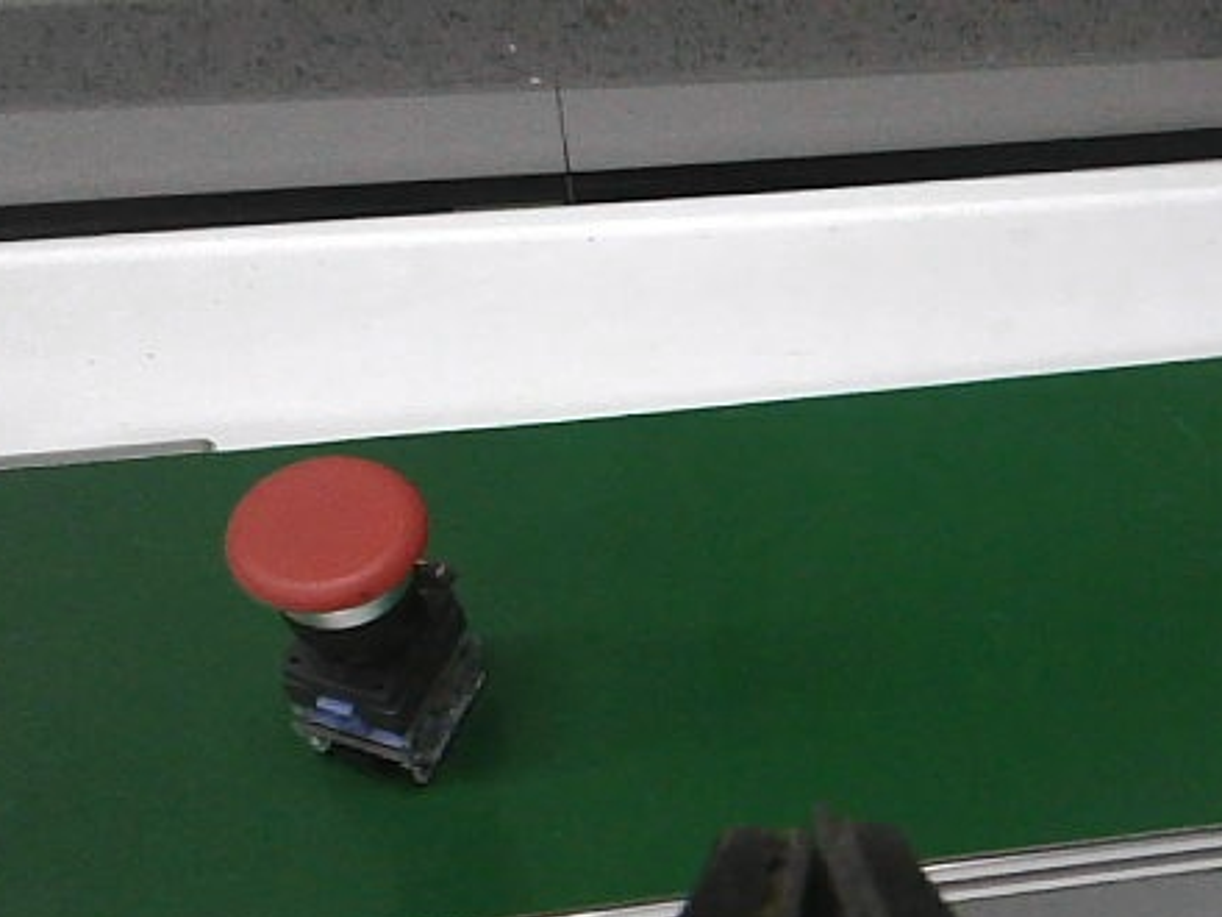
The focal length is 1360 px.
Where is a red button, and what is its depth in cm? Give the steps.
Position in the image: (326, 534)
Opposite edges: (226, 534), (426, 534)
Size in pixels = 426 - 226 = 200 px
Real size: about 3.8 cm
Depth = focal length * real size / size in pixels = 1360 * 3.8 / 200 = 25.8 cm
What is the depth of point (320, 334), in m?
0.498
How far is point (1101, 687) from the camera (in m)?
0.342
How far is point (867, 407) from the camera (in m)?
0.394
